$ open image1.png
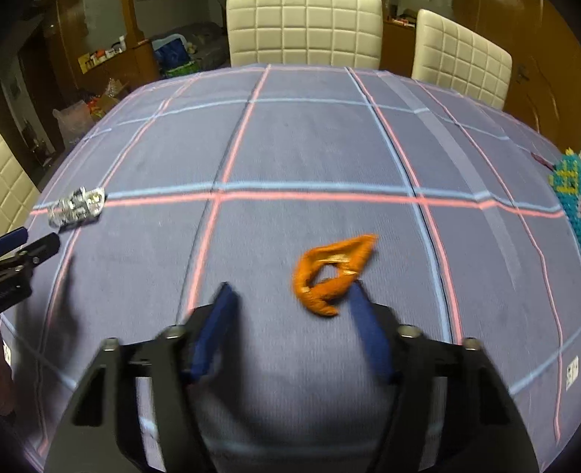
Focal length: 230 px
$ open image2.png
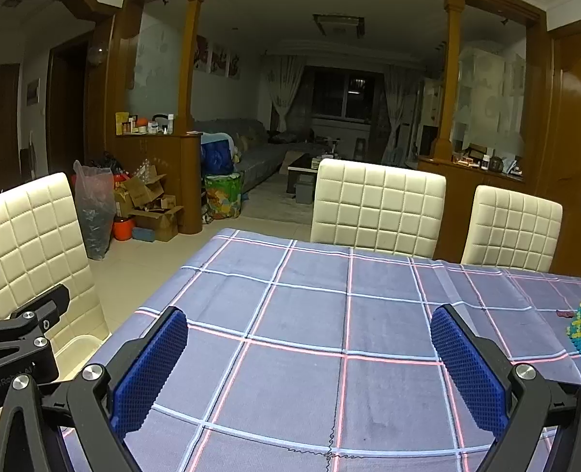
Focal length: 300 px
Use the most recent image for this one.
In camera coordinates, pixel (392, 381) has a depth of 36.7 centimetres.
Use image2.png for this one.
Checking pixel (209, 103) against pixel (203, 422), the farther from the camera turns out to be pixel (209, 103).
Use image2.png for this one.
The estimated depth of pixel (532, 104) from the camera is 154.6 centimetres.
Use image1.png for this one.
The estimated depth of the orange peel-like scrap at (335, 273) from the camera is 13.0 centimetres.
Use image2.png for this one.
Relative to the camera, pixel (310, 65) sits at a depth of 481.5 centimetres.
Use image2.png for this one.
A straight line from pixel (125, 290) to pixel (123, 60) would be 205.0 centimetres long.
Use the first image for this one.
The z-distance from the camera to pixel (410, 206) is 15.6 centimetres.
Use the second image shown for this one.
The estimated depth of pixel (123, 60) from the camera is 208.8 centimetres.
